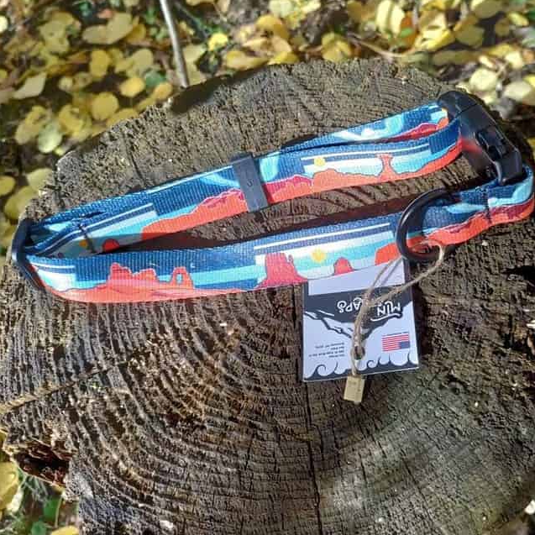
The length of the blue collar webbing @ (282,176) is about 26.8 cm.
In reality, the paper hang tag @ (340,325) is 5.7 cm wide.
Measured along its longest side, the black plastic side-release buckle @ (483,138) is about 5.9 cm.
Taking its longest dimension, the metal d-ring measures about 3.5 cm.
